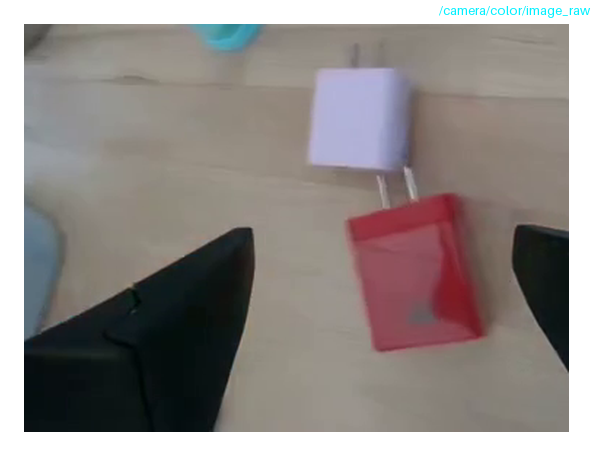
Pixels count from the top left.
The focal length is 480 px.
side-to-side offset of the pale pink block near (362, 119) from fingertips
0.003 meters left.
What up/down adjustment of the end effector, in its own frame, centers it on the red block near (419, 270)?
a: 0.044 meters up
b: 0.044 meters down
b
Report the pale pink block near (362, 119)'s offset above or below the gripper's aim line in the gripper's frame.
0.005 meters up.
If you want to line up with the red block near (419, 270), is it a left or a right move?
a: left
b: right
b
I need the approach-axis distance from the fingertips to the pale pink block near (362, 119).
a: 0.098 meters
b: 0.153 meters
a
